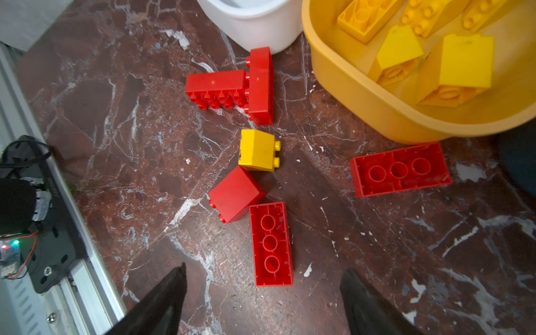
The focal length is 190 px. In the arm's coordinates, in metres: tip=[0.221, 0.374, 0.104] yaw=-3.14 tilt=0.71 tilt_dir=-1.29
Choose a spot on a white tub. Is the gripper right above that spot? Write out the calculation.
White tub: at (259, 23)
Where the gripper would land: (278, 249)
Offset right in the image ≈ -0.007 m
Offset up in the image ≈ 0.180 m
Image right, in the arm's axes = (cos(yaw), sin(yaw)) = (cos(-3.14), sin(-3.14)) = (-1.000, -0.002)
Image up, in the arm's axes = (-sin(yaw), cos(yaw)) = (0.002, -1.000)
Move = offset right × image right + offset up × image up = -0.007 × (-1.000, -0.002) + 0.180 × (0.002, -1.000) = (0.007, -0.180) m
Target = tip + move = (0.221, 0.374) + (0.007, -0.180) = (0.228, 0.194) m
Length of the move = √(0.007² + (-0.180)²) = 0.180 m
Lined up (within 0.02 m)? 0.180 ≥ 0.02, so no
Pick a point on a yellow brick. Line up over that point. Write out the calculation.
Yellow brick: at (259, 145)
Where the gripper would land: (278, 249)
Offset right in the image ≈ -0.014 m
Offset up in the image ≈ 0.086 m
Image right, in the arm's axes = (cos(yaw), sin(yaw)) = (cos(-3.14), sin(-3.14)) = (-1.000, -0.002)
Image up, in the arm's axes = (-sin(yaw), cos(yaw)) = (0.002, -1.000)
Move = offset right × image right + offset up × image up = -0.014 × (-1.000, -0.002) + 0.086 × (0.002, -1.000) = (0.014, -0.086) m
Target = tip + move = (0.221, 0.374) + (0.014, -0.086) = (0.235, 0.288) m
Length of the move = √(0.014² + (-0.086)²) = 0.087 m
Lined up already (within 0.02 m)? 0.087 ≥ 0.02, so no
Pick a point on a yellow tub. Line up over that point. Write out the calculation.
Yellow tub: at (428, 128)
Where the gripper would land: (278, 249)
Offset right in the image ≈ 0.099 m
Offset up in the image ≈ 0.075 m
Image right, in the arm's axes = (cos(yaw), sin(yaw)) = (cos(-3.14), sin(-3.14)) = (-1.000, -0.002)
Image up, in the arm's axes = (-sin(yaw), cos(yaw)) = (0.002, -1.000)
Move = offset right × image right + offset up × image up = 0.099 × (-1.000, -0.002) + 0.075 × (0.002, -1.000) = (-0.099, -0.075) m
Target = tip + move = (0.221, 0.374) + (-0.099, -0.075) = (0.122, 0.299) m
Length of the move = √((-0.099)² + (-0.075)²) = 0.124 m
Lined up already (within 0.02 m)? 0.124 ≥ 0.02, so no
